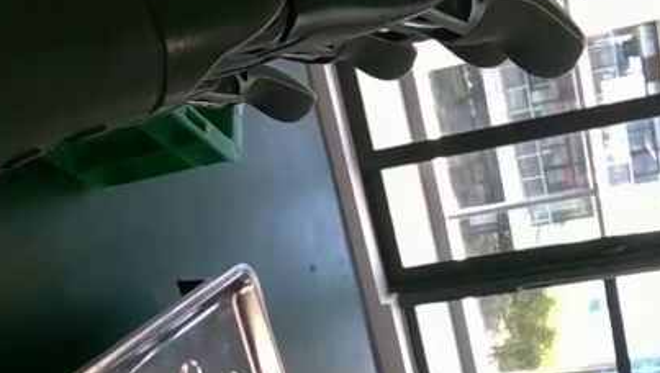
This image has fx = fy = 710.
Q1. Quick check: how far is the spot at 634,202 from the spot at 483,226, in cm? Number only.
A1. 49

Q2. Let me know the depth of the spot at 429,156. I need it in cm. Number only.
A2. 240

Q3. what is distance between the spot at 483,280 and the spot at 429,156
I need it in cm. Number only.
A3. 46

